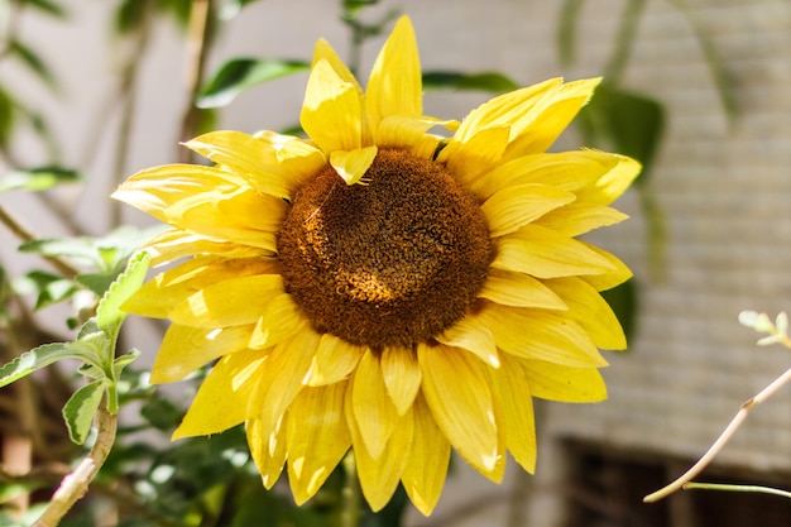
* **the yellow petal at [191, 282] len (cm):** 4.7
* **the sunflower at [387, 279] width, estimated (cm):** 15.2
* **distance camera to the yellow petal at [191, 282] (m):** 0.372
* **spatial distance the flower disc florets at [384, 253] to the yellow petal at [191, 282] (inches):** 2.3
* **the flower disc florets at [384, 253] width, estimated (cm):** 6.3
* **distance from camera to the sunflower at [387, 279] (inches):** 14.7
